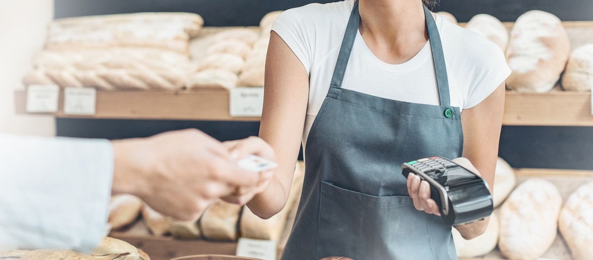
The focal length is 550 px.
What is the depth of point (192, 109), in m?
1.71
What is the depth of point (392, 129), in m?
1.25
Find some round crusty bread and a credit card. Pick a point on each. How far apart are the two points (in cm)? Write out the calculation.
Round crusty bread: pixel (537, 52), depth ≈ 171.6 cm
Credit card: pixel (256, 164), depth ≈ 88.4 cm
Difference across the image ≈ 86.8 cm
Depth difference = 171.6 - 88.4 = 83.2 cm
Straight-line distance = sqrt(difference across the image^2 + depth difference^2) = sqrt(86.8^2 + 83.2^2) = 120.2 cm
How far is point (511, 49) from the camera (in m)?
1.78
